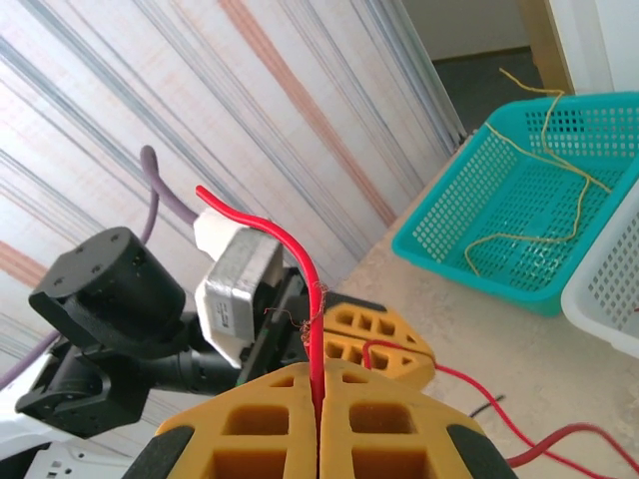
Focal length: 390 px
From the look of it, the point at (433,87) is 842 mm from the camera.
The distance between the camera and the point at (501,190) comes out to 694 mm.
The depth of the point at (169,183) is 664 mm.
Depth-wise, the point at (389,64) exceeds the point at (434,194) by 155 mm.
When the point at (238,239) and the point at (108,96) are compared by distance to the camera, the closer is the point at (238,239).
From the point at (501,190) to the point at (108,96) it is 664 mm.
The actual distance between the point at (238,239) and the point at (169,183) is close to 530 mm.
